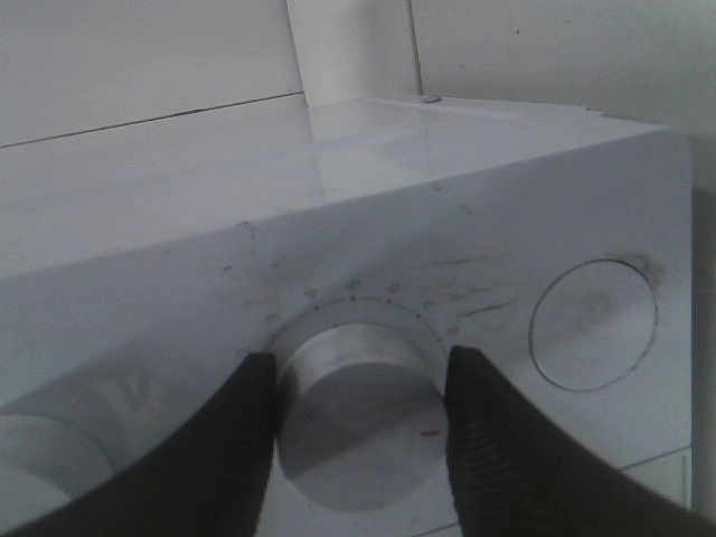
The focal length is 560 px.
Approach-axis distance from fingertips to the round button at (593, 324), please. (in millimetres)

approx. 23 mm

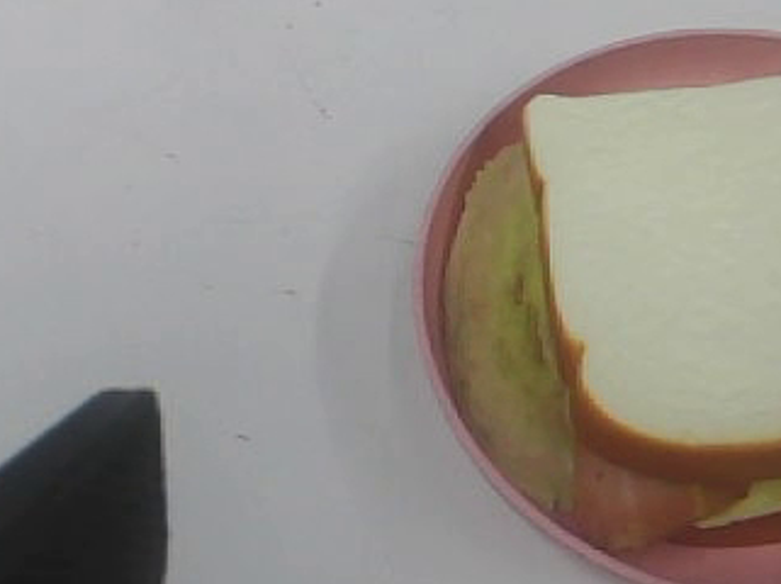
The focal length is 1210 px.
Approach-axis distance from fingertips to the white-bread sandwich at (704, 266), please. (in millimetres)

approx. 220 mm

